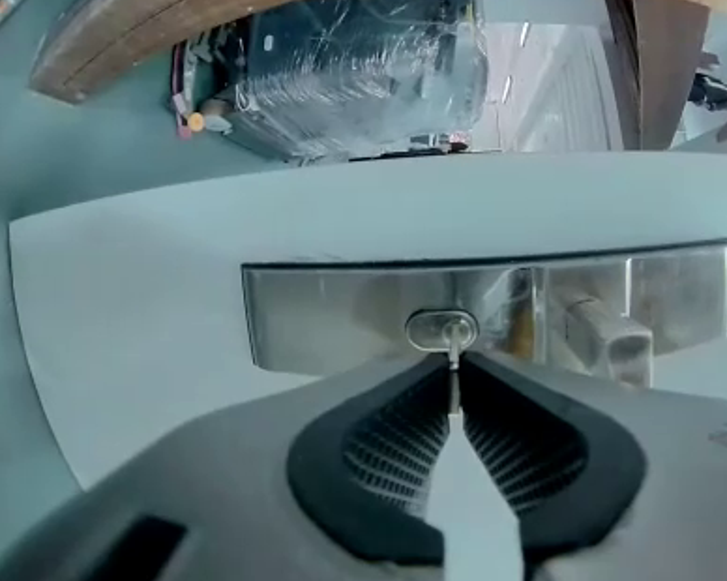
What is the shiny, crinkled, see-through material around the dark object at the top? It is clear plastic wrap.
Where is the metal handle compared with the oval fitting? The handle is to the right of the oval fitting.
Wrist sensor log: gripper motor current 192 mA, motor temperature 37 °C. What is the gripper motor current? 192 mA
Looking at this photo, what's the depth of point x=287, y=119? Give it in meters. Use a full sentence. From where the picture was taken, point x=287, y=119 is about 0.936 m away.
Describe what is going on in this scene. A gripper with dark ribbed pads is holding a thin metal piece up to an oval lock fitting on a shiny metal plate. The plate is set in a pale, flat surface, with a metal handle to the right of the fitting. Behind it are a dark object wrapped in clear plastic and some brown, wood-like pieces.
